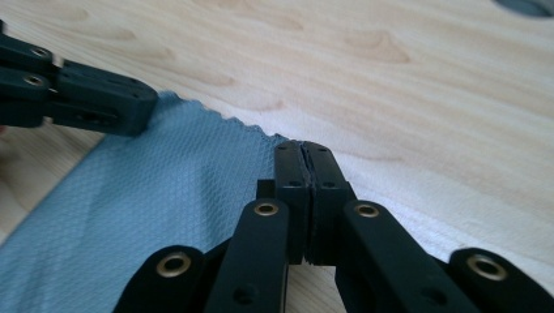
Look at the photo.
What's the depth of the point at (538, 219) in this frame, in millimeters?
115 millimeters.

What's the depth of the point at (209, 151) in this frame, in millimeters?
128 millimeters.

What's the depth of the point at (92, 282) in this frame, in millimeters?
99 millimeters.

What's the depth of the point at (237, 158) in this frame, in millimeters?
124 millimeters.

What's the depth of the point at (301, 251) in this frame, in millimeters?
81 millimeters.

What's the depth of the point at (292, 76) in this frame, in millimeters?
161 millimeters.

